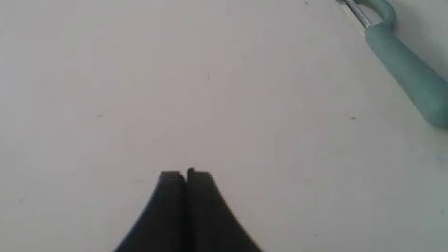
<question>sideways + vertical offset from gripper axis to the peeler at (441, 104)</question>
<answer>Right 15.5 centimeters / down 3.6 centimeters.</answer>
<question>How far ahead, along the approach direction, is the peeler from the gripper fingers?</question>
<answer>15.2 centimeters.</answer>
